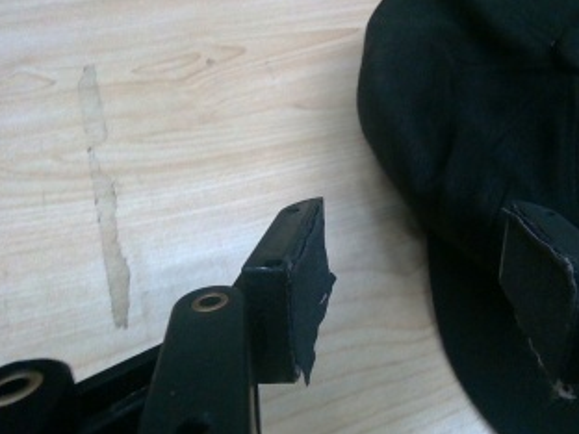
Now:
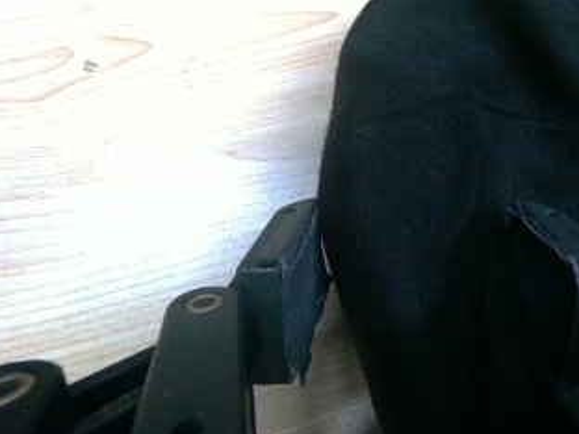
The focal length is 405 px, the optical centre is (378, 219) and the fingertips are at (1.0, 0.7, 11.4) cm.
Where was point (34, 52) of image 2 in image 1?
[177, 56]
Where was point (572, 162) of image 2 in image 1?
[508, 85]
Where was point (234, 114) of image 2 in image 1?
[299, 84]
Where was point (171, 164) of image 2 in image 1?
[262, 112]
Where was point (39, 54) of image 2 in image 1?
[181, 57]
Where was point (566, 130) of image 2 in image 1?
[503, 67]
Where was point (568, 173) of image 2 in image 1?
[507, 93]
